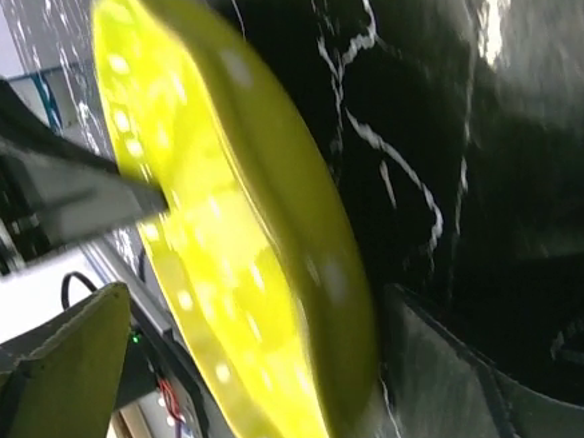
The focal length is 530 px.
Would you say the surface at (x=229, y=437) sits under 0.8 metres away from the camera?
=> Yes
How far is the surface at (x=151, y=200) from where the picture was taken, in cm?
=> 26 centimetres
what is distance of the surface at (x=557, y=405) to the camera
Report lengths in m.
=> 0.07 metres
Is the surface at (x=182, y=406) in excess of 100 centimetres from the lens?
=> No
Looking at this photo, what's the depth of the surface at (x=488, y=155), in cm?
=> 11 centimetres
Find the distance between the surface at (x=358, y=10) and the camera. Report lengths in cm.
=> 12 centimetres
